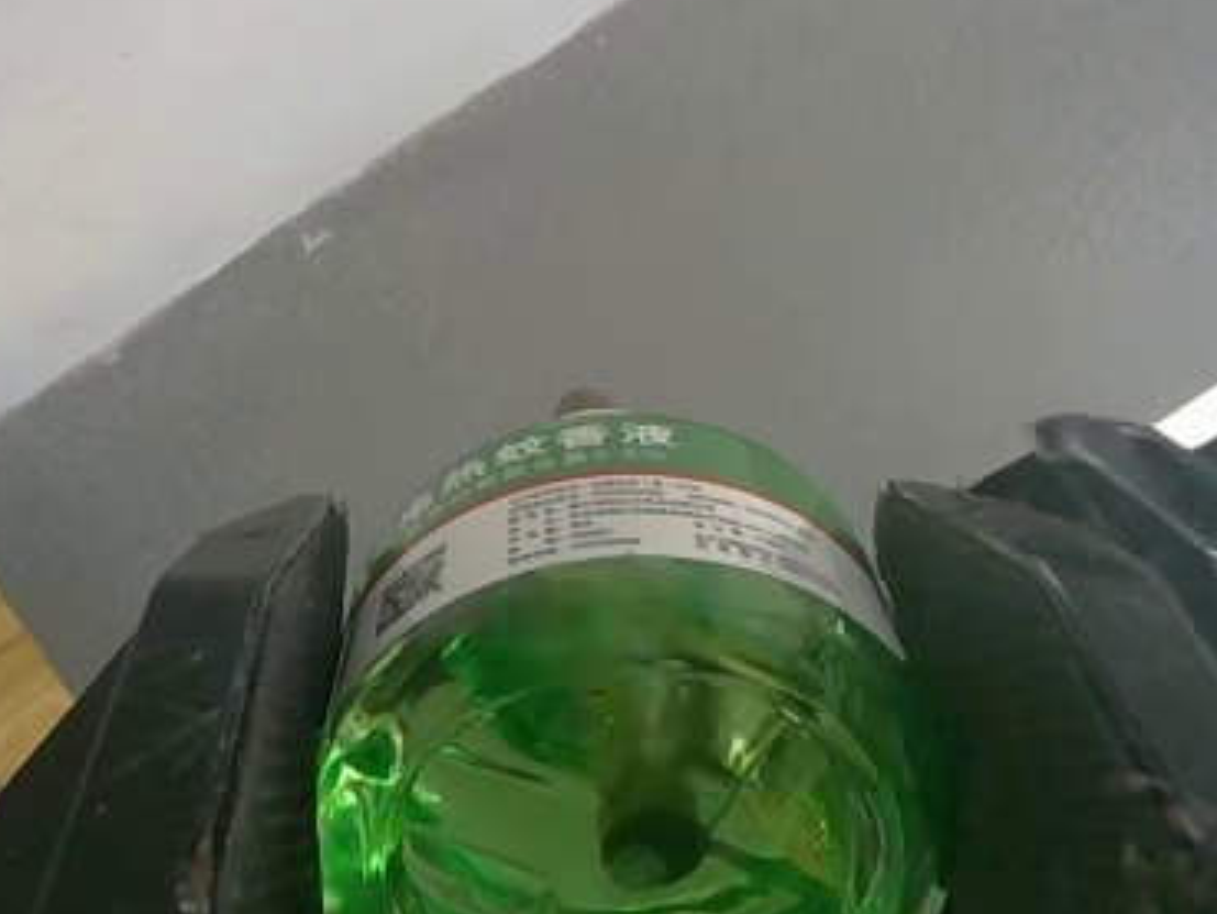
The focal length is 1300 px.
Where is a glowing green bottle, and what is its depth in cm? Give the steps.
Location: (615, 753)
Opposite edges: (324, 747), (928, 747)
Size in the image = 928 - 324 = 604 px
Actual size ≈ 3.8 cm
Distance = focal length × actual size / size in the image = 1300 × 3.8 / 604 = 8.2 cm
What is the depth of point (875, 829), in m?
0.083
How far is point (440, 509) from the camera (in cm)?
9.3
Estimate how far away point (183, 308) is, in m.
0.619
